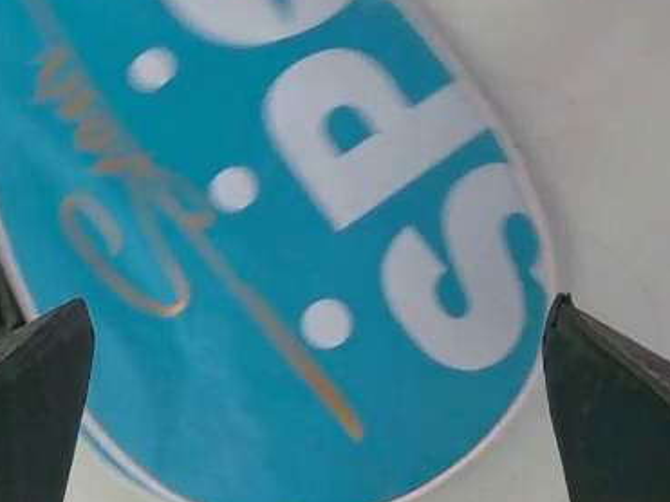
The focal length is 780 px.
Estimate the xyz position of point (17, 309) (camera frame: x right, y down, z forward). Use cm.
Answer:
(-13.6, 2.5, 33.1)

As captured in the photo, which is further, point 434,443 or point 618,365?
point 434,443

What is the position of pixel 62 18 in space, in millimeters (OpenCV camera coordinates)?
(-122, -104, 345)

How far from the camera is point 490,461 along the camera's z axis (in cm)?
37.9

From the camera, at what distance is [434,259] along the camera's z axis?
1.178 ft

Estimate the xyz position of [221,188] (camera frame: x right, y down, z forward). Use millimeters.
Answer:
(-50, -28, 343)

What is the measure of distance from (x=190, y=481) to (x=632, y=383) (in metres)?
0.257

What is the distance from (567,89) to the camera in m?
0.427

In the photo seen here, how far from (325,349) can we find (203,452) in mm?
68

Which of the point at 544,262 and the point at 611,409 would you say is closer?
the point at 611,409

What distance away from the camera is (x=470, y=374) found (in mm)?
355

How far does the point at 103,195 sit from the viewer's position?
0.336 meters

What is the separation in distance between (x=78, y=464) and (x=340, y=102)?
7.91 inches

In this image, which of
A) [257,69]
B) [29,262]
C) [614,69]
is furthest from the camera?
[614,69]

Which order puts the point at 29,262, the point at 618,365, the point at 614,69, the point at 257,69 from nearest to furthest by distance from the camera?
the point at 618,365 → the point at 29,262 → the point at 257,69 → the point at 614,69

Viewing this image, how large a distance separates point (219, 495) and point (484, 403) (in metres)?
0.124

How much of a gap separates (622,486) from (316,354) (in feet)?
0.767

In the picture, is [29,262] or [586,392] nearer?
[586,392]

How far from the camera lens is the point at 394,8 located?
383 mm

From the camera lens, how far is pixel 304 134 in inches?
13.95

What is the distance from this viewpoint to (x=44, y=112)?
34.0cm

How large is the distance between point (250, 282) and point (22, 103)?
128mm

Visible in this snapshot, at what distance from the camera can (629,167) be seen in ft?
1.396
